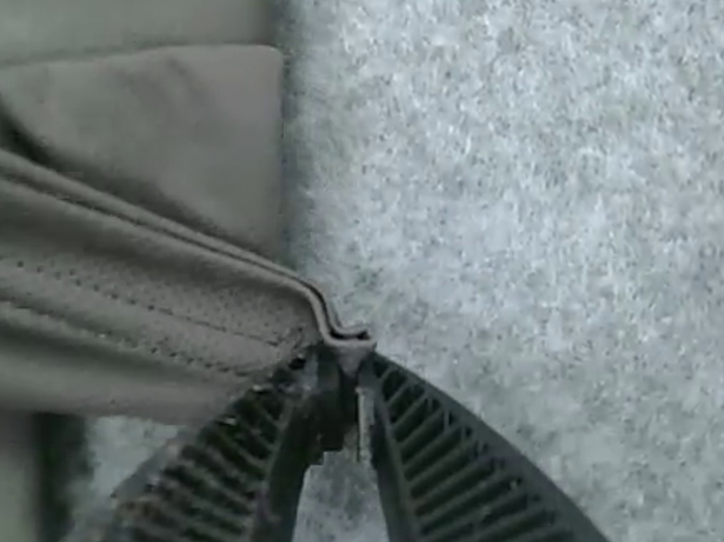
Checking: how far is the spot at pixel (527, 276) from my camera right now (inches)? 7 inches
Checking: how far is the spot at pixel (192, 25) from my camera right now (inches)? 6 inches
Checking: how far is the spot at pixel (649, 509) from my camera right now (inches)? 7 inches
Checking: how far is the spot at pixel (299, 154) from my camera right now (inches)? 7 inches
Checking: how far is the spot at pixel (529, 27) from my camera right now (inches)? 7 inches
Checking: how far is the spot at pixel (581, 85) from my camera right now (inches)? 7 inches
